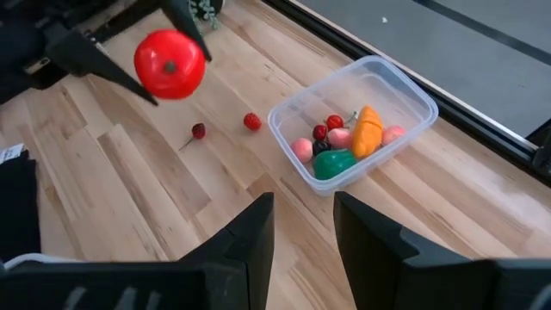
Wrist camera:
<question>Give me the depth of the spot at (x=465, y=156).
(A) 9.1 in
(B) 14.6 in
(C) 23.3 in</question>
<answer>B</answer>
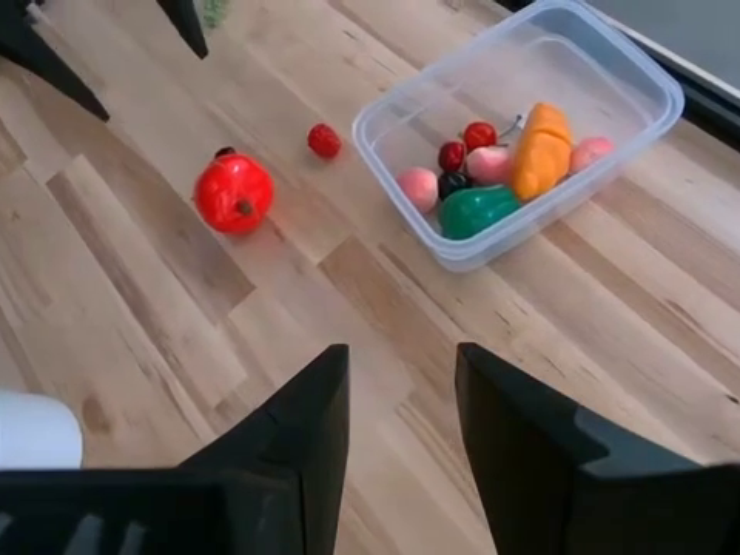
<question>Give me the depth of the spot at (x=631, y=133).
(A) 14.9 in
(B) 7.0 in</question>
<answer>A</answer>
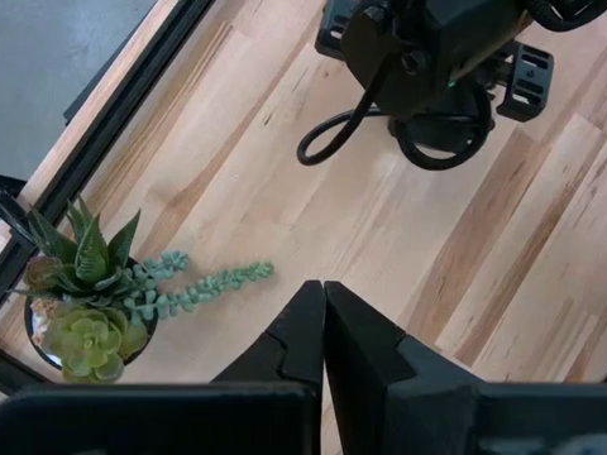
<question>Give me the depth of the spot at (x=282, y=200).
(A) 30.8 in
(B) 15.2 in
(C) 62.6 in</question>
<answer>B</answer>
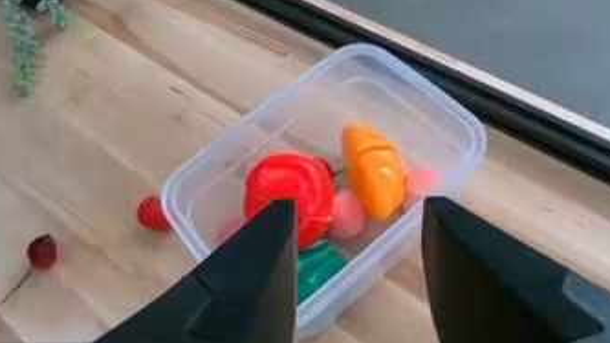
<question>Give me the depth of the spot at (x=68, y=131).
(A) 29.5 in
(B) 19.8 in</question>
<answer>B</answer>
